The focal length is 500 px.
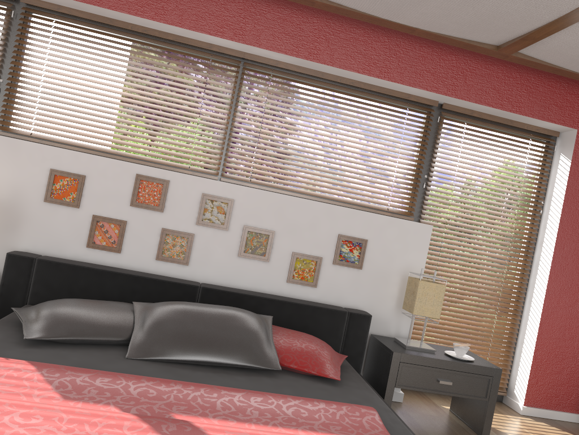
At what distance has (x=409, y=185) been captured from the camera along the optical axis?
362 cm

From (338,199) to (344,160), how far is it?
0.93ft

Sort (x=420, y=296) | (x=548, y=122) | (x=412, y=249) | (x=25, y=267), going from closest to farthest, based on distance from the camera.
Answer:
(x=25, y=267) → (x=420, y=296) → (x=412, y=249) → (x=548, y=122)

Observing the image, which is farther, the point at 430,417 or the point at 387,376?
the point at 430,417

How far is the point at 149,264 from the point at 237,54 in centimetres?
151

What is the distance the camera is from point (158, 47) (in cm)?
331

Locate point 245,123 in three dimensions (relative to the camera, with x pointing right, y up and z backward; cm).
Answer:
(-30, 65, -348)

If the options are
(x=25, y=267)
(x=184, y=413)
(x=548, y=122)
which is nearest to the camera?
(x=184, y=413)

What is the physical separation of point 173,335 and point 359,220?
1.49 metres

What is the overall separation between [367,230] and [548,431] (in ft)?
5.98

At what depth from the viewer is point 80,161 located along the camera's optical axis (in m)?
2.99

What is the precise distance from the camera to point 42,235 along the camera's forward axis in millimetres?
2967

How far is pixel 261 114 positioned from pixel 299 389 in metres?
1.92

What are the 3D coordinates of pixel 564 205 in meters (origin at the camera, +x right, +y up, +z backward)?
(2.00, 0.08, -3.64)

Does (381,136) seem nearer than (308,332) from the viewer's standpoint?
No

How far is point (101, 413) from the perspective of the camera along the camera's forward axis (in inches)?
60.2

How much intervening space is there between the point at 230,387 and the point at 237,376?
270 mm

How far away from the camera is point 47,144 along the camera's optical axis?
322cm

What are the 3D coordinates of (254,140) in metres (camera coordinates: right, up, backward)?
(-0.24, 0.52, -3.43)

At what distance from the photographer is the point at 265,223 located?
318 centimetres

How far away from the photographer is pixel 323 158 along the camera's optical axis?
139 inches

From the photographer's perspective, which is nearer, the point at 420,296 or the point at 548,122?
the point at 420,296

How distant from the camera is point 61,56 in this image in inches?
127
